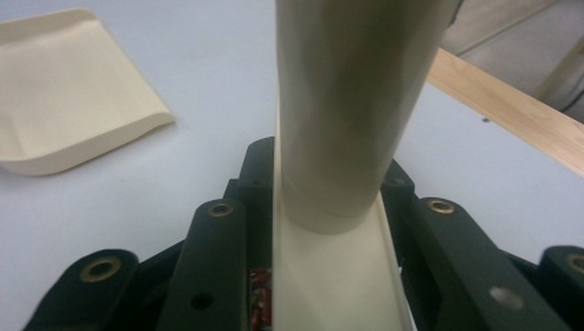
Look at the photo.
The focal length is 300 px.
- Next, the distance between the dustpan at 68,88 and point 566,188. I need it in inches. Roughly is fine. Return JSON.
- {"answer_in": 14}
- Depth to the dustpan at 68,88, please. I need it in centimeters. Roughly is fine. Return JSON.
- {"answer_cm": 23}
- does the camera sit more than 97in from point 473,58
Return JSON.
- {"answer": false}
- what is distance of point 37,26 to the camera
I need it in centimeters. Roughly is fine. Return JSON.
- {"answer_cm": 26}
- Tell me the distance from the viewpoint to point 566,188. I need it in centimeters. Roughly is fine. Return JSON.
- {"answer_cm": 20}
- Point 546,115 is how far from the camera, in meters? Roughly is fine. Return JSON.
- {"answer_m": 0.28}
